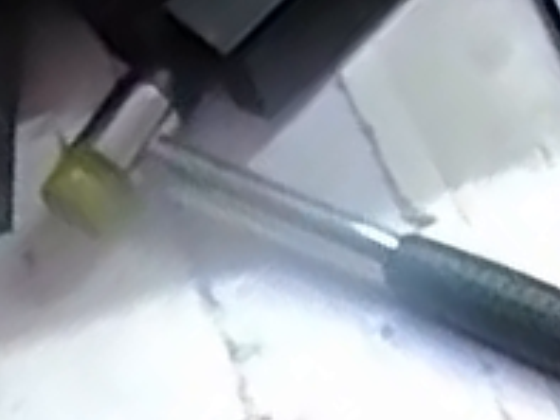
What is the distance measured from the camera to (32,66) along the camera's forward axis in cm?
55.3

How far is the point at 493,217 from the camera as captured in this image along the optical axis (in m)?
0.513

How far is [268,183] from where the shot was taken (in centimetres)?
52.3

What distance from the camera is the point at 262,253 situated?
51.2cm

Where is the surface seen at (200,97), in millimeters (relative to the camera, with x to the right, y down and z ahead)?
(-25, -35, 541)

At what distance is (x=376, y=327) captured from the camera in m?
0.496

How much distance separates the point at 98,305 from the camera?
0.508m

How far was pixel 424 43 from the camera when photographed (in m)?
0.554

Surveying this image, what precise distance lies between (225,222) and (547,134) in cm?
10.3

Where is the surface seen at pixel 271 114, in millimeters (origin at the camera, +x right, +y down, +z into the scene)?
(-3, -30, 539)

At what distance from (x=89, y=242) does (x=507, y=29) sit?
15.2cm

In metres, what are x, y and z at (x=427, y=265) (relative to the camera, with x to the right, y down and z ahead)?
(0.042, 0.016, 0.487)

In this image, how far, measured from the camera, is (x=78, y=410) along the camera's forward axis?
491 mm

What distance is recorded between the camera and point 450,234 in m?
0.511

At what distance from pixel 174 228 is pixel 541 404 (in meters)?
0.123

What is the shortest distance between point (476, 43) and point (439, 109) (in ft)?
0.093

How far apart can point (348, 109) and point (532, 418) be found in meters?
0.123

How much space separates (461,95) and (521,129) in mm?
24
